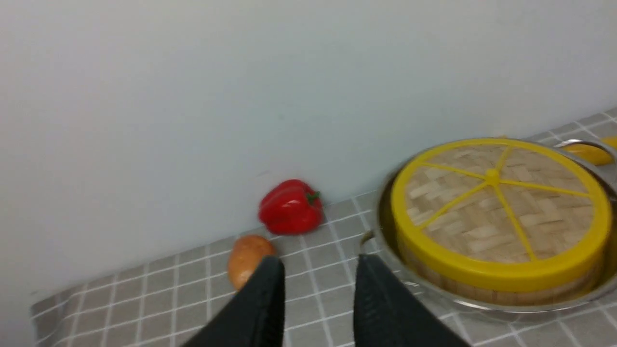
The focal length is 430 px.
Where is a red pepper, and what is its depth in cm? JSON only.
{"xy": [290, 206], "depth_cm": 59.1}
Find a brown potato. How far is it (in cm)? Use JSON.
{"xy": [253, 247], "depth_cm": 55.6}
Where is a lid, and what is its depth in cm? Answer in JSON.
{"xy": [502, 207], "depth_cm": 47.3}
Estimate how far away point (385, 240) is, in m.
0.498
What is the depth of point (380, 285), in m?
0.096
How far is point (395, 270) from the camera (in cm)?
50.5
